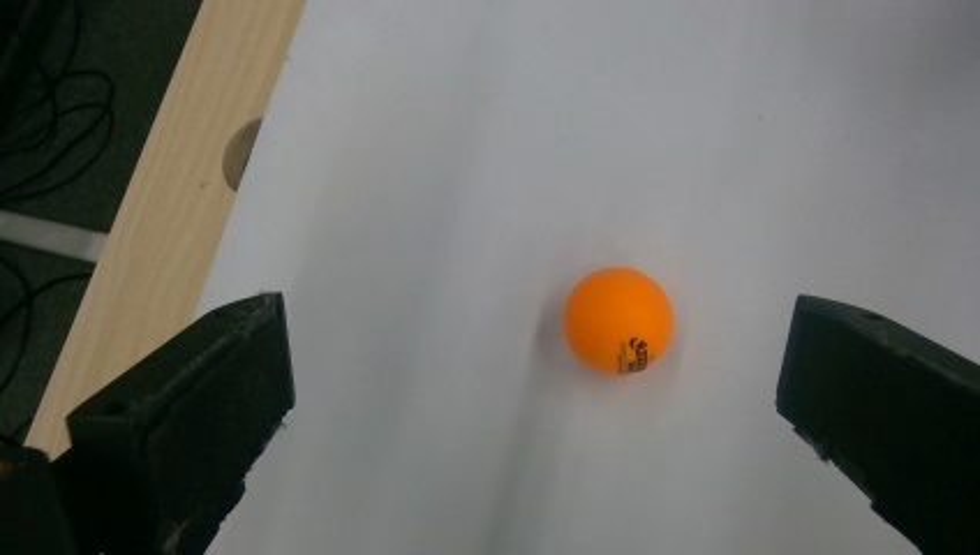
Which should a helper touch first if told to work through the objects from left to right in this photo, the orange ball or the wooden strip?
the wooden strip
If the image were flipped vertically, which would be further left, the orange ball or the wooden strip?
the wooden strip
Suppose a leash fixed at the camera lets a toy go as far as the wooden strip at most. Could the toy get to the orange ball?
yes
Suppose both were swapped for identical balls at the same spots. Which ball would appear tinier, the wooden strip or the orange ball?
the wooden strip
